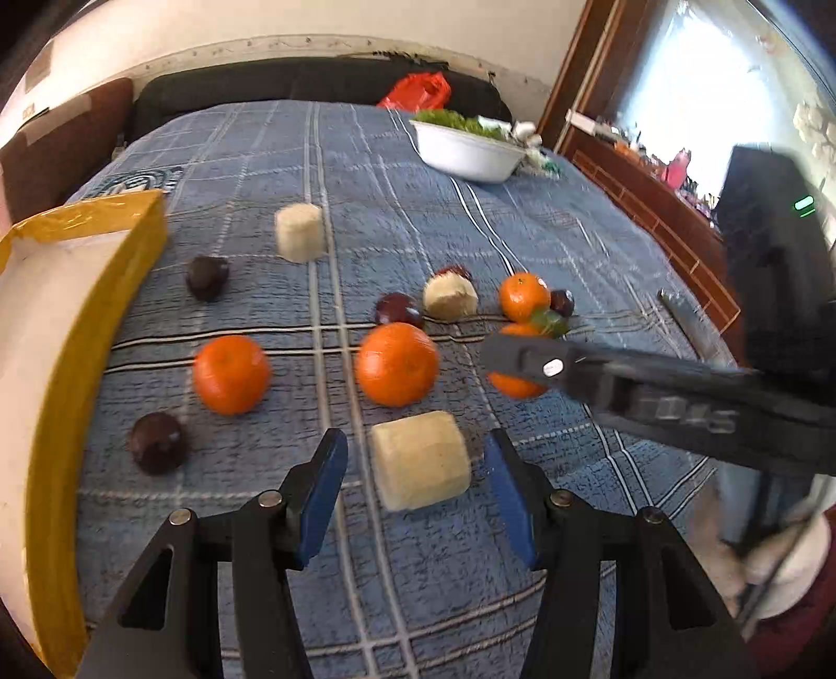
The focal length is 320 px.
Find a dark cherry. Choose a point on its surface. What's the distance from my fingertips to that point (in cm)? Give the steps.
Where the fingertips would meet: pixel (416, 434), depth ~ 13.1 cm
Dark cherry: pixel (396, 307), depth ~ 16.6 cm
Ahead = object depth - fingertip depth = 16.6 - 13.1 = 3.5 cm
Right of the fingertips ~ -1.0 cm
Down from the fingertips ~ -5.7 cm
Distance = sqrt(ahead**2 + right**2 + down**2) = sqrt(3.5**2 + (-1.0)**2 + (-5.7)**2) = 6.8 cm
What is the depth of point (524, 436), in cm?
15.6
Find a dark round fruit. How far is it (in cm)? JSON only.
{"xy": [207, 274], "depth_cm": 15.5}
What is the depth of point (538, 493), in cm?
7.7
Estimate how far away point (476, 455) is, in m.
0.147
